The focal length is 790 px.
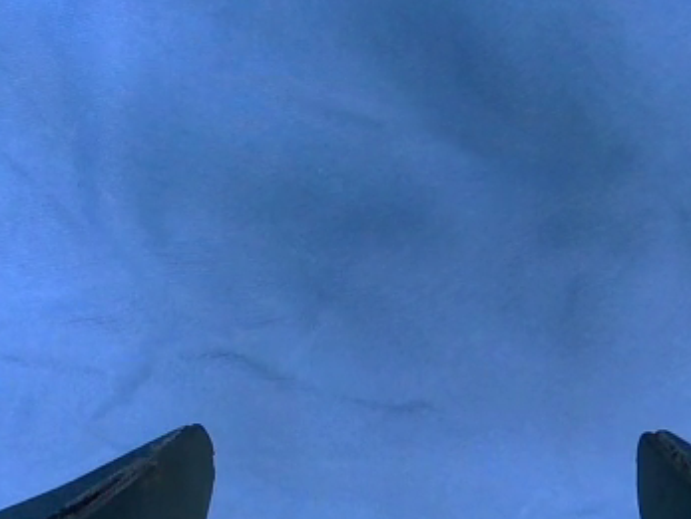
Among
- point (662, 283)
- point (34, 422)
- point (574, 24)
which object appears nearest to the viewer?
point (574, 24)

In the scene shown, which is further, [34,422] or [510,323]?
[34,422]

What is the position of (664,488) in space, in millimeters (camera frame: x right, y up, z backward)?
(54, -38, -123)

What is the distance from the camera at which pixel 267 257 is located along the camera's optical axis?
194mm

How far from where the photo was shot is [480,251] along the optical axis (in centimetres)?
18.7

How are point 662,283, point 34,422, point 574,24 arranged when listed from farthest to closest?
point 34,422, point 662,283, point 574,24

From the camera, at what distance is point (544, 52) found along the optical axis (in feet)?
0.55

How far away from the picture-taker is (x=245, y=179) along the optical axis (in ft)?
0.61

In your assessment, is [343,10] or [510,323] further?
[510,323]

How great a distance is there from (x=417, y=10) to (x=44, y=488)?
170 millimetres

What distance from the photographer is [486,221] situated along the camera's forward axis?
0.18m

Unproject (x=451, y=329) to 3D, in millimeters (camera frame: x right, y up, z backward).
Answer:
(27, -18, -197)

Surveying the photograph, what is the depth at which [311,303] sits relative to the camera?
0.651 feet

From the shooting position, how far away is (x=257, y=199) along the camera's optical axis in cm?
18.8

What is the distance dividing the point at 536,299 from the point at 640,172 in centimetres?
3.9

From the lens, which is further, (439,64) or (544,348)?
(544,348)

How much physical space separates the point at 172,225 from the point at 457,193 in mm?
67

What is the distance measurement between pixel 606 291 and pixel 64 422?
0.15m

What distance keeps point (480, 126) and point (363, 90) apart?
2.7 cm

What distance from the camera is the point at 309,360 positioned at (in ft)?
0.68

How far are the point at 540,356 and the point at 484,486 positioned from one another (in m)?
0.05

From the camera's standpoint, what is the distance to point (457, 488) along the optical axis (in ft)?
0.72

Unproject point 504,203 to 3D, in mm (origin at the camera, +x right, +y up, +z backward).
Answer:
(37, 13, -181)
